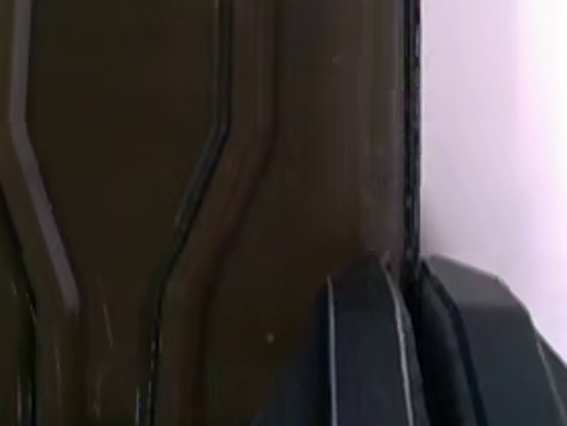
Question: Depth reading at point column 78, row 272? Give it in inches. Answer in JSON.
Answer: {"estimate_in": 3.8}

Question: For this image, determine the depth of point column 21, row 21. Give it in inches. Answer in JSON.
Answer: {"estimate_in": 4.1}

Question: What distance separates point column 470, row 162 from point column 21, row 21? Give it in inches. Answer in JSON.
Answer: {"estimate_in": 2.4}

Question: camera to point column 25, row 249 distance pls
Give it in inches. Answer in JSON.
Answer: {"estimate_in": 3.8}

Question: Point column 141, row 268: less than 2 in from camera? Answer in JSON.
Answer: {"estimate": false}

